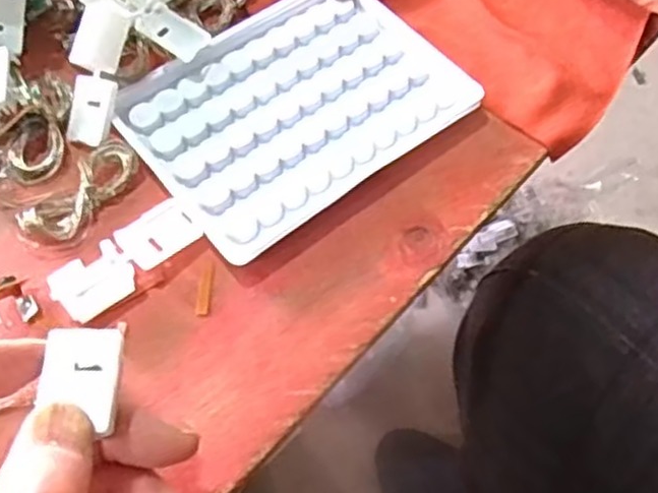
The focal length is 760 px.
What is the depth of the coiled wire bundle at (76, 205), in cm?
28.7
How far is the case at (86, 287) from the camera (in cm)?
26.7
